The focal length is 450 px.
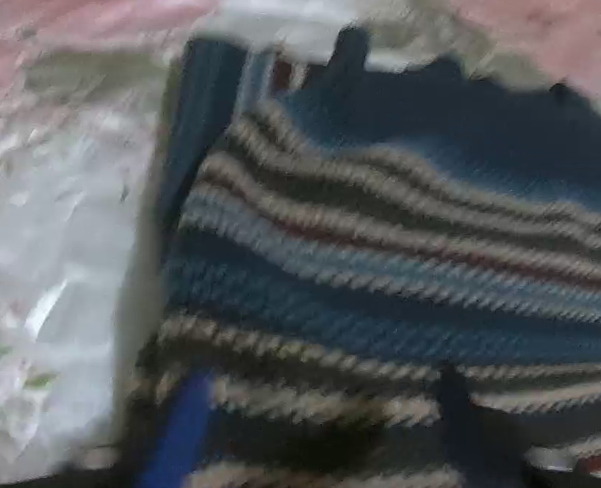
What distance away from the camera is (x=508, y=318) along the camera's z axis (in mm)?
182

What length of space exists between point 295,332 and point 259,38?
0.709ft

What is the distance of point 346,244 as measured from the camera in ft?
0.600

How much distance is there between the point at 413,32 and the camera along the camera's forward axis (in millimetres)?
335

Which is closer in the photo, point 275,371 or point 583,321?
point 275,371

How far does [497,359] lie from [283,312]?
0.301 feet

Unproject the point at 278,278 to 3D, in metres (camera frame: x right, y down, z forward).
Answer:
(-0.008, 0.013, 0.164)

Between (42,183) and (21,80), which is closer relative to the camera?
(42,183)

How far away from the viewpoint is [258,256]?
0.545ft

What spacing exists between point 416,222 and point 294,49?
162mm

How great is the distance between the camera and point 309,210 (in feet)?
0.611

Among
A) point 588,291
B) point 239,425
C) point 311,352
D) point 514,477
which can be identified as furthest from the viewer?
point 588,291

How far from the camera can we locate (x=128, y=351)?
0.157 metres

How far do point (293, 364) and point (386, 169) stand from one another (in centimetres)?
10.6

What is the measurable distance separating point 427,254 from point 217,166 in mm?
97

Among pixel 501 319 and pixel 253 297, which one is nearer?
pixel 253 297

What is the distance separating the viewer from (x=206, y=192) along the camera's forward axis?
168 millimetres

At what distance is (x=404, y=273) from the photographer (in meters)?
0.182

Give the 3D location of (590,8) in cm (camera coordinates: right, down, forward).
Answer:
(40.6, -34.4, 48.0)

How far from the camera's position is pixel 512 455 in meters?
0.074

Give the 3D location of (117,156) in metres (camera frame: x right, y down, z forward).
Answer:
(-0.090, -0.043, 0.205)

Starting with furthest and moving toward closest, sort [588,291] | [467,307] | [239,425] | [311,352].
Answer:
[588,291] > [467,307] > [311,352] > [239,425]

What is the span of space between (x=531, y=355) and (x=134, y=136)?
21.7 cm
